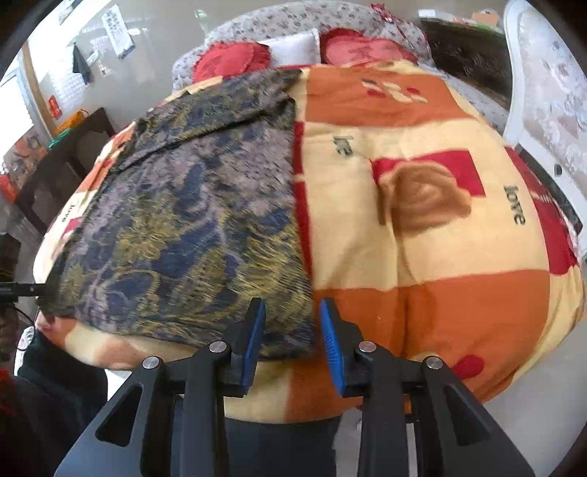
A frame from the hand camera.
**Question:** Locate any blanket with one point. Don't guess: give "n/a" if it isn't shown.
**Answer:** x=422, y=257

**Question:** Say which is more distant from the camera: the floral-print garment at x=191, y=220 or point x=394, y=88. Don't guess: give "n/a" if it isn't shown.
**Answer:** point x=394, y=88

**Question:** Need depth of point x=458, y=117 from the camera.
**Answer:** 25.8 cm

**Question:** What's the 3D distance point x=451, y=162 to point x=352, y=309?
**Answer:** 22.7 cm

